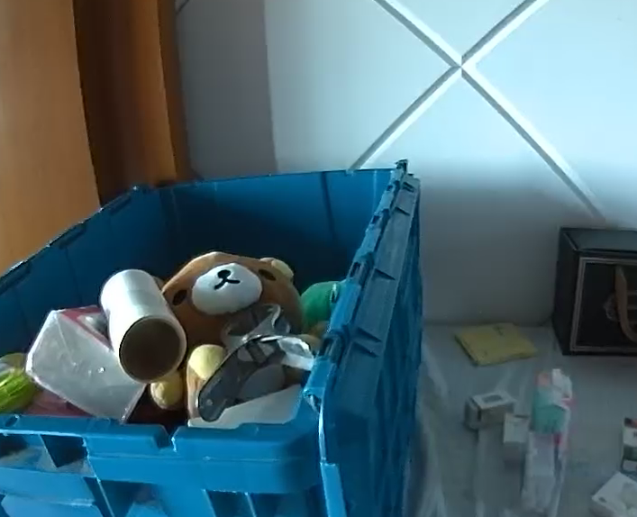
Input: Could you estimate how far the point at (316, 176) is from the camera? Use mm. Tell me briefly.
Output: About 789 millimetres.
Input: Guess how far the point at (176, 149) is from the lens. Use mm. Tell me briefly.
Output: Close to 855 millimetres.
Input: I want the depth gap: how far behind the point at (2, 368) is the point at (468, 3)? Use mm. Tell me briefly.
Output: I'd say 408 millimetres.
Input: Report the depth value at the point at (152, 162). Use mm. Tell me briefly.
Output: It's 854 millimetres away.
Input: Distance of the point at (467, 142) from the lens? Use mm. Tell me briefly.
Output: 857 millimetres, roughly.
